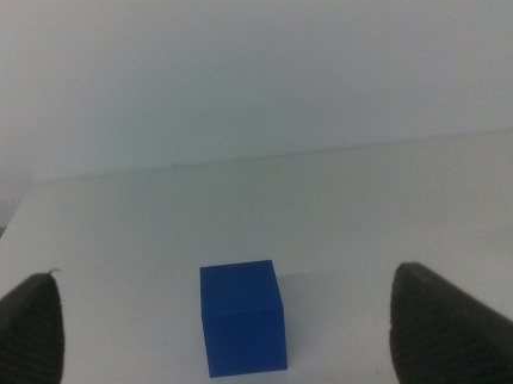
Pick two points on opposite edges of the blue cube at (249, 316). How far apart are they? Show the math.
True size ≈ 4.7 cm
Opposite edges: (203, 322), (283, 313)
Size in the image = √((283 - 203)² + (322 - 313)²) = 81 px
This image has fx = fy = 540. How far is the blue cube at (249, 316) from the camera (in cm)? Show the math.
Depth = focal length · true size / size in the image = 540 · 4.7 / 81 = 31.3 cm
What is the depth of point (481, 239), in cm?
44.9
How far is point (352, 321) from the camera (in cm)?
37.9
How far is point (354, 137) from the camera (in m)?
0.644
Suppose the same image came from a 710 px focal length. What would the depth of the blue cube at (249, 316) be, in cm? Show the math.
Depth = focal length · true size / size in the image = 710 · 4.7 / 81 = 41.2 cm
